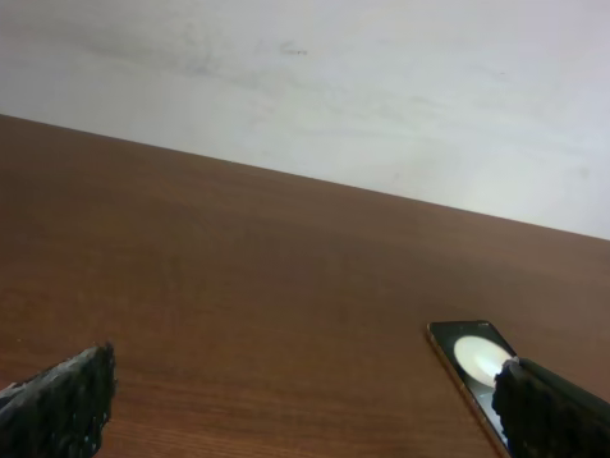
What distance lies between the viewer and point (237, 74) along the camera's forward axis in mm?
561

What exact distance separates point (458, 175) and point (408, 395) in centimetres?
39.5

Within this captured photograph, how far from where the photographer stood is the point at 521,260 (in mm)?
534

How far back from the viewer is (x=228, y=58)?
0.55 meters

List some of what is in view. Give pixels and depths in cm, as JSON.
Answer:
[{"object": "phone", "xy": [473, 355], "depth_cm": 35.2}, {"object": "pale wall", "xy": [416, 90], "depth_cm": 55.7}]

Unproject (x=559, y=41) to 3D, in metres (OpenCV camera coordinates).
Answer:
(0.324, -0.238, 0.517)

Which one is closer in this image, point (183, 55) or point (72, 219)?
point (72, 219)

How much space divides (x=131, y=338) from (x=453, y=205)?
500 mm

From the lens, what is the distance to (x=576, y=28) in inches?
20.02

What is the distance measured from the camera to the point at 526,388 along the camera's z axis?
0.286 ft

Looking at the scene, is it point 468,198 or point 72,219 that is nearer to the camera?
point 72,219

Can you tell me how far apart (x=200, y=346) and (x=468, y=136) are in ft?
1.53

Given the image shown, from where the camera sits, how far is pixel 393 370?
331 millimetres

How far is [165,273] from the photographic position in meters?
0.38

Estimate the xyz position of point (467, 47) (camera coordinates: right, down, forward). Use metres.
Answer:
(0.209, -0.233, 0.528)

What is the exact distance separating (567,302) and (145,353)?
44.9 centimetres

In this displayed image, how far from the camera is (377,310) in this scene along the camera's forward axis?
39.1 cm
